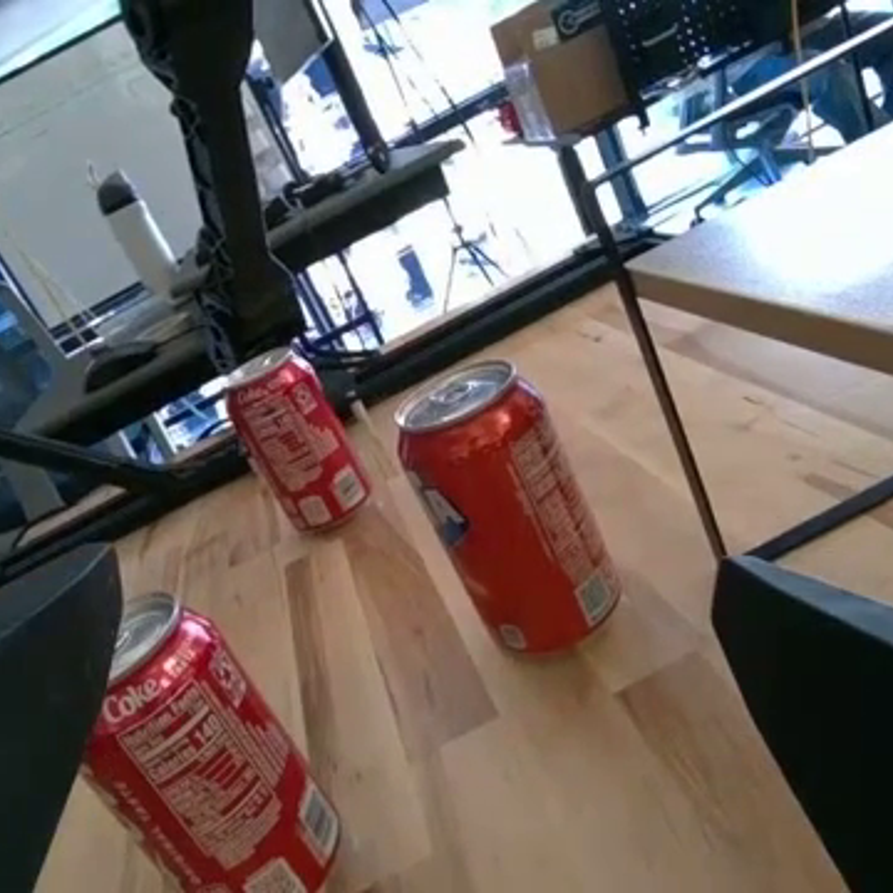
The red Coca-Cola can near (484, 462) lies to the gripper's right.
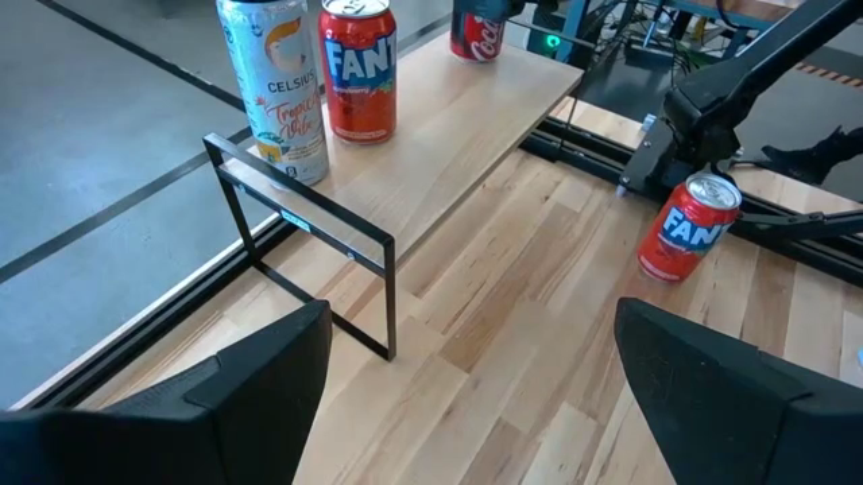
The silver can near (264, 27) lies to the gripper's left.
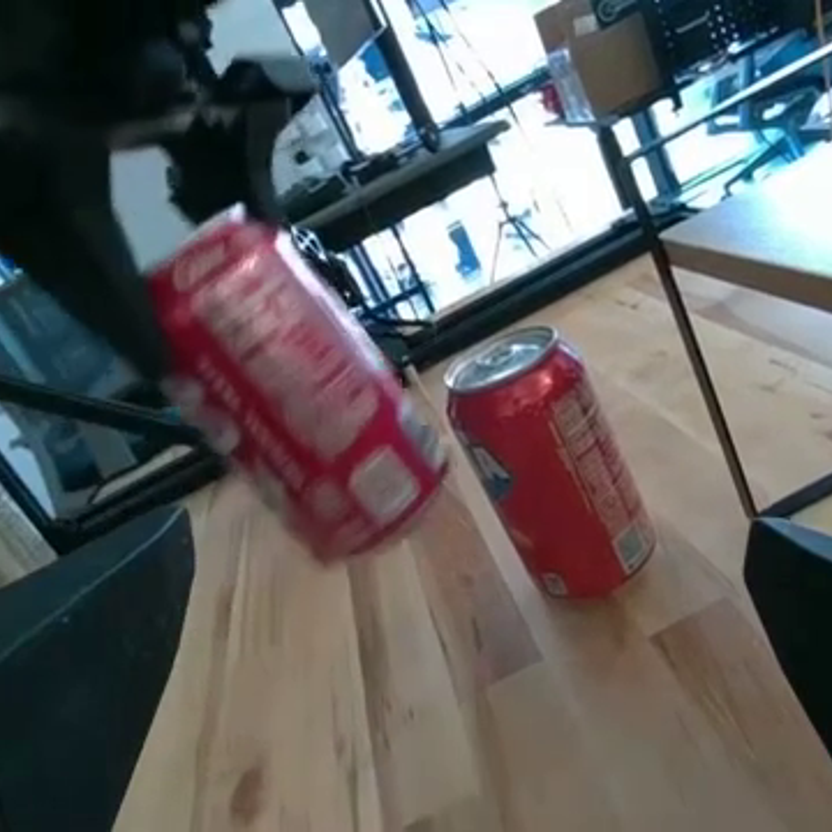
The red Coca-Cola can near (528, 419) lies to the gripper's right.
